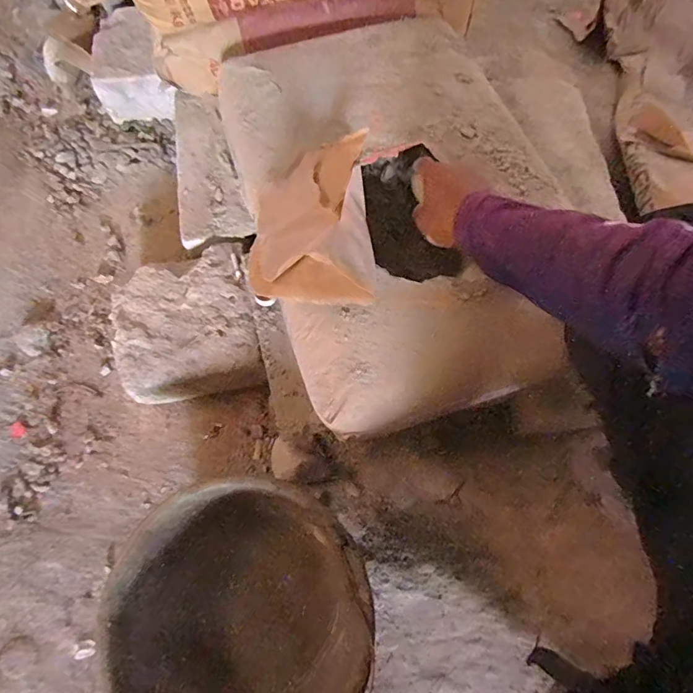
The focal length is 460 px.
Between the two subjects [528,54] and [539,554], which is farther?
[528,54]

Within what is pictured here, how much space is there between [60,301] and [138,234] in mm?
165

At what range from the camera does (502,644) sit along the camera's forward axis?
1.832 feet

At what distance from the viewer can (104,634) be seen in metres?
0.432

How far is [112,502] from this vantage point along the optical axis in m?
0.624

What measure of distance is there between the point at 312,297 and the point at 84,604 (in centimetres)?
49.3

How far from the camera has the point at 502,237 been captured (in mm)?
413

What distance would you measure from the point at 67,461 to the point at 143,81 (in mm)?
649

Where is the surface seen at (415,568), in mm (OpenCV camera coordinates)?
(90, 290, 602)

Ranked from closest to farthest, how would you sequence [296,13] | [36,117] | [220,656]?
[220,656] → [296,13] → [36,117]

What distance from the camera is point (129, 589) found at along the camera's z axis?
1.481ft

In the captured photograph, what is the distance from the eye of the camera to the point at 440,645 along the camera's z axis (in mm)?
564

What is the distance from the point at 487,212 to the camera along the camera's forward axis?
41.1cm

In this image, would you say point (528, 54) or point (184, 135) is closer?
point (184, 135)

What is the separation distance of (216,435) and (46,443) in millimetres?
239

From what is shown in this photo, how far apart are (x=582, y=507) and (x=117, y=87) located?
0.988 meters

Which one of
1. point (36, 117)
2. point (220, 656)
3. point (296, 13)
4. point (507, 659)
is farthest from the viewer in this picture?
point (36, 117)

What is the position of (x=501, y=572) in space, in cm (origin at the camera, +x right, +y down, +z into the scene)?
(20.1, 29.2, 59.8)

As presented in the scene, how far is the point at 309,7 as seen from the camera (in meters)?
0.703

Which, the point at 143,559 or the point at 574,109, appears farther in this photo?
the point at 574,109

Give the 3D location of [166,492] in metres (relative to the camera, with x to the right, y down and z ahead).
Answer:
(-0.245, 0.199, 0.628)

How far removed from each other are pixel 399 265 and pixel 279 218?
165 millimetres

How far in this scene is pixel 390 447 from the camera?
2.128 feet
